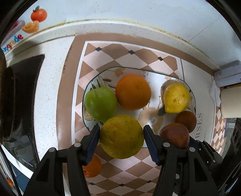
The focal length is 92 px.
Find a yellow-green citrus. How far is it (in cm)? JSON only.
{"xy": [121, 136], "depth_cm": 9.5}
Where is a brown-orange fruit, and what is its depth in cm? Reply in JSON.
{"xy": [186, 120], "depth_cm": 15.8}
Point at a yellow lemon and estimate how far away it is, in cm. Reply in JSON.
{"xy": [176, 98], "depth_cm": 15.2}
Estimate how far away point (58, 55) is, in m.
0.185
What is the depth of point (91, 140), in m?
0.085
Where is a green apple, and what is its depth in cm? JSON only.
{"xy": [101, 104], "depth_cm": 13.2}
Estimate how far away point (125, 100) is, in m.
0.149
